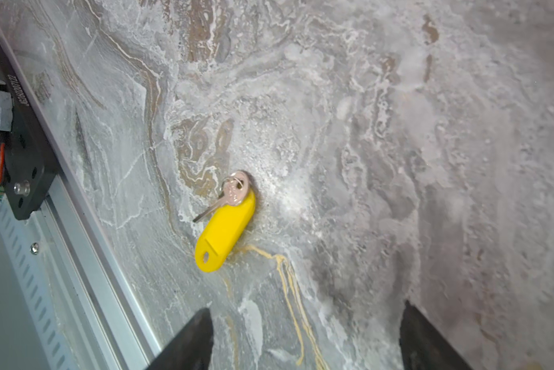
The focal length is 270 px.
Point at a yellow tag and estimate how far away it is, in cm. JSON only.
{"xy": [216, 242], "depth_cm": 14.3}
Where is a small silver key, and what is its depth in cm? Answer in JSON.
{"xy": [237, 181], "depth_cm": 14.9}
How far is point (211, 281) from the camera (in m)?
0.160
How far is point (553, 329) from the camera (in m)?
0.094
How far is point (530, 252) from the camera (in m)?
0.097
